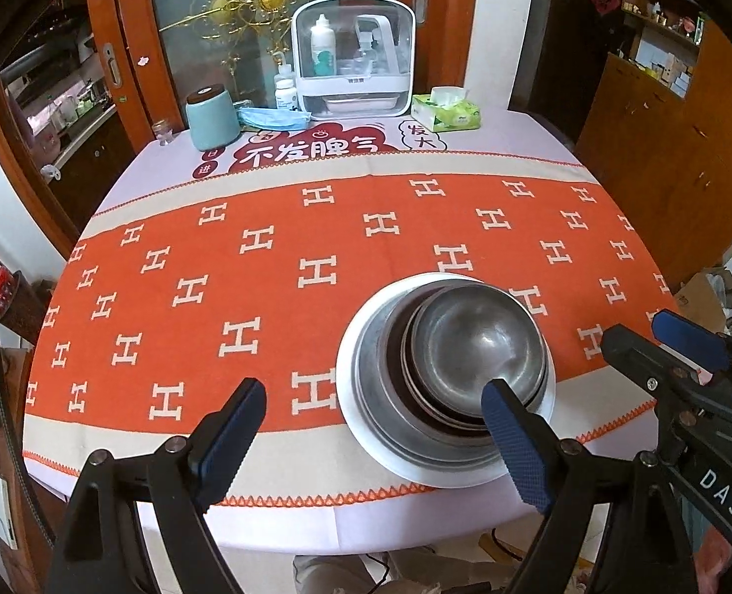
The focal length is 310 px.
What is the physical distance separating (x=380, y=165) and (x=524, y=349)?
1.319 ft

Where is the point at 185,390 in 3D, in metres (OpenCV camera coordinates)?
(-0.199, 0.102, 0.284)

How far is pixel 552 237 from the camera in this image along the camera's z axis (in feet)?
1.344

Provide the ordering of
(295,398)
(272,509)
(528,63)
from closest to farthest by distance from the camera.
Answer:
(272,509)
(295,398)
(528,63)

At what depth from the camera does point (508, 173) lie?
0.501 meters

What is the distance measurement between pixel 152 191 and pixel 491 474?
2.359ft

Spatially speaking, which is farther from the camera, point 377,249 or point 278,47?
point 278,47

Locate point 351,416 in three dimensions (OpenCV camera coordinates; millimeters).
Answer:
(-13, 108, 260)

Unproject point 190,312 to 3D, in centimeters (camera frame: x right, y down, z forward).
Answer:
(-21.9, 1.8, 33.8)

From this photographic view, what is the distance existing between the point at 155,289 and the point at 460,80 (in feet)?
2.780

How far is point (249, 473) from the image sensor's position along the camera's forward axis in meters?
0.241

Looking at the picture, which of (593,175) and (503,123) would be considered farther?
(593,175)

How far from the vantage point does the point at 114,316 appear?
1.092 feet

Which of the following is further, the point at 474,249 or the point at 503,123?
the point at 503,123

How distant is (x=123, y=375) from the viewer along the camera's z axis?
286 millimetres

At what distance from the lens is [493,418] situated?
3.98 inches

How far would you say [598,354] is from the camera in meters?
0.301

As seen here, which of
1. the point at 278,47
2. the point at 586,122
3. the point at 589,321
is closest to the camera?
the point at 589,321

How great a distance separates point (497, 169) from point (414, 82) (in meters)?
0.382

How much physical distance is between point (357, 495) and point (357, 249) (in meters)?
0.285

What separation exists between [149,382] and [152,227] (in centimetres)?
28.8

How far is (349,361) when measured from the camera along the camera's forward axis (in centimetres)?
28.9

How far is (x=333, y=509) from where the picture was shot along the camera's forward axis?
22.6 centimetres
